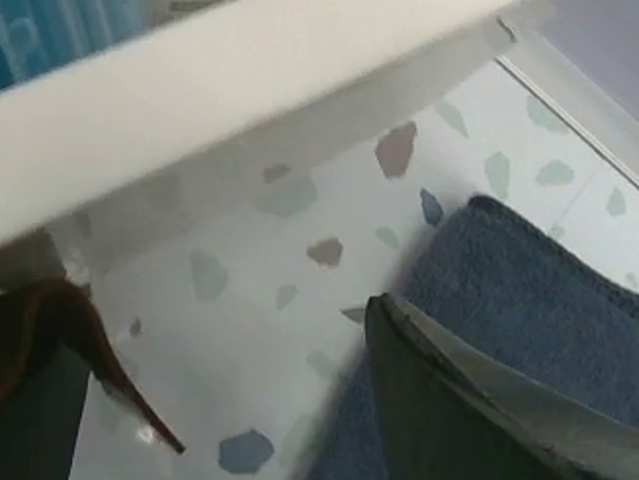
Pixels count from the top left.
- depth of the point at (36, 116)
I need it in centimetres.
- about 7.5 centimeters
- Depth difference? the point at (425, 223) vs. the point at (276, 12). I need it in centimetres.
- about 16.2 centimeters
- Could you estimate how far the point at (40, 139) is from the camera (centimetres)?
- about 7.6 centimeters
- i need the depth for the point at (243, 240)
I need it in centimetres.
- about 23.0 centimeters
